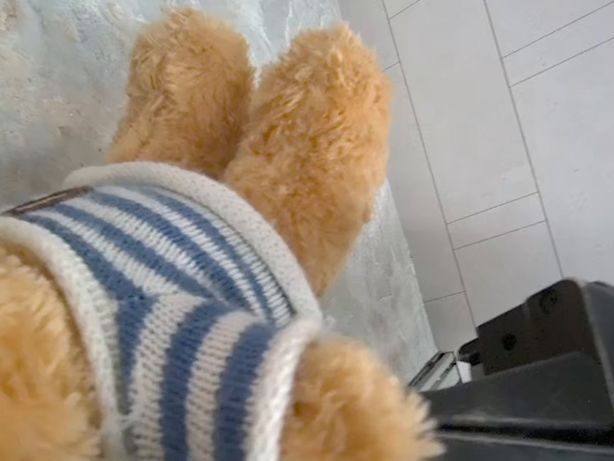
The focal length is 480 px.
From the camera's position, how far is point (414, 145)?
0.780 metres

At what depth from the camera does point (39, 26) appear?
10.49 inches

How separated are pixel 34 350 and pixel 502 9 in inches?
29.99

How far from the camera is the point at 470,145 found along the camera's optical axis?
0.749 m

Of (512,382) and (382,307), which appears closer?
(512,382)

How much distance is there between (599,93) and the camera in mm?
686

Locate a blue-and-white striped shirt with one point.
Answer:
[177,295]

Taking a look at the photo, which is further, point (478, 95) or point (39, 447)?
point (478, 95)

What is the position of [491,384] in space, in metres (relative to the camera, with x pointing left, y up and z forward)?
(-0.047, -0.039, 0.129)

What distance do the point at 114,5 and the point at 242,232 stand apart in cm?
25.2

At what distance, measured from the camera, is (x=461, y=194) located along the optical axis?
756 mm

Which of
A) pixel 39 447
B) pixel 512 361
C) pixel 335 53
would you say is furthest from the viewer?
pixel 335 53

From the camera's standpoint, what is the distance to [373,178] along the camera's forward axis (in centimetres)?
19.3

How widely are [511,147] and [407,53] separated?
7.81 inches

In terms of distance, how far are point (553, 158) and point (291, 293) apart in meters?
0.662

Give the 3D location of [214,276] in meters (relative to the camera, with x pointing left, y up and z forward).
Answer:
(0.026, -0.013, 0.131)

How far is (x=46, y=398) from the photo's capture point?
0.092 meters

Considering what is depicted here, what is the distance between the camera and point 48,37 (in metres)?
0.270
